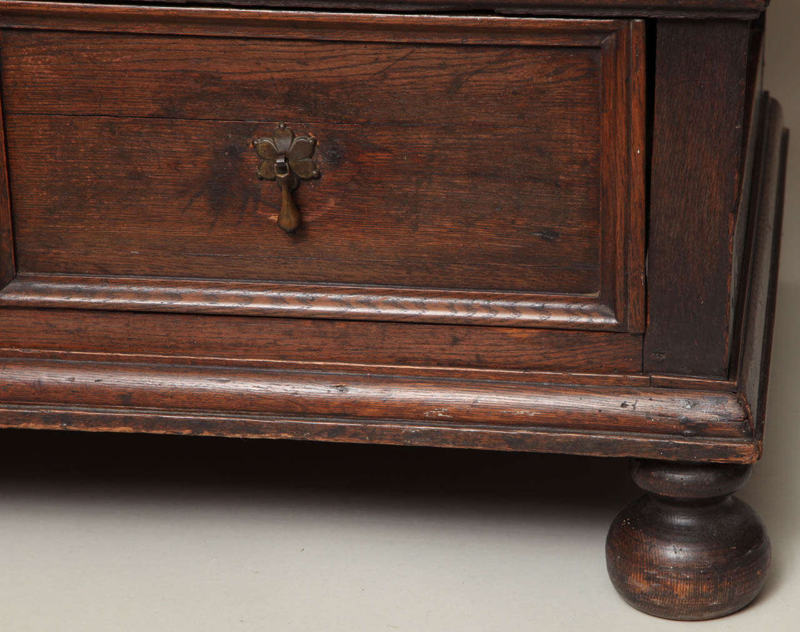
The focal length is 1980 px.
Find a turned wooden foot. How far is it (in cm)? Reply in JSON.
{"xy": [687, 543], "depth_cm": 150.4}
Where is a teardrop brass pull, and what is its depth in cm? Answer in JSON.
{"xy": [287, 168], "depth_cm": 150.0}
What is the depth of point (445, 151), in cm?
149.7
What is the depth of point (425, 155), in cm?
150.0
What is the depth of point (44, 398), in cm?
157.2
